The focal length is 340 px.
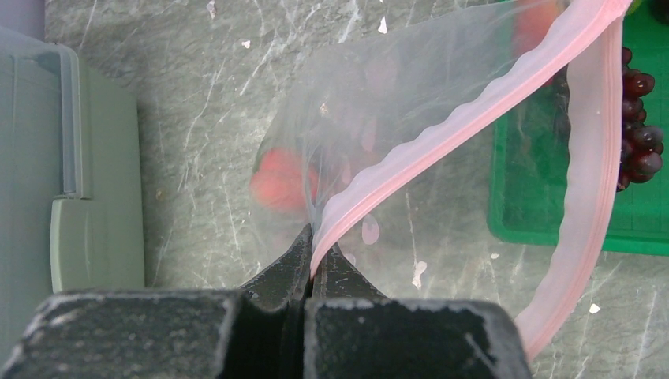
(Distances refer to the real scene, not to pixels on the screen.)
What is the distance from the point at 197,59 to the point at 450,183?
366mm

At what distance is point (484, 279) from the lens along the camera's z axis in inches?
14.44

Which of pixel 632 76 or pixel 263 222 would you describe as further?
pixel 263 222

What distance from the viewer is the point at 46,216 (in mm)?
322

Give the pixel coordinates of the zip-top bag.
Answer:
[394, 79]

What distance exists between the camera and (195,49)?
460 mm

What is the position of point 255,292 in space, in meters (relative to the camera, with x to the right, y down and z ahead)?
(-0.018, 0.023, 0.078)

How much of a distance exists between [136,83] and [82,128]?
0.143 meters

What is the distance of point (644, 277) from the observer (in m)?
0.339

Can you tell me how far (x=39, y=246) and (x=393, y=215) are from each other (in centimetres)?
35.1

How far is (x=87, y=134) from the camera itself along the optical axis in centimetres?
36.3

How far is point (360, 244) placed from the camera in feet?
1.296

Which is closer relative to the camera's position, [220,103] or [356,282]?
[356,282]

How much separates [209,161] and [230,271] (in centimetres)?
14.3

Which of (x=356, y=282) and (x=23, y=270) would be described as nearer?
(x=356, y=282)

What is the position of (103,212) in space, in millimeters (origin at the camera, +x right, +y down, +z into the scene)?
(-249, 22, 366)

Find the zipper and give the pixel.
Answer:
[473,110]

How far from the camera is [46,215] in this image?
32.2 cm

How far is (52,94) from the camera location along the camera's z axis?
1.147ft
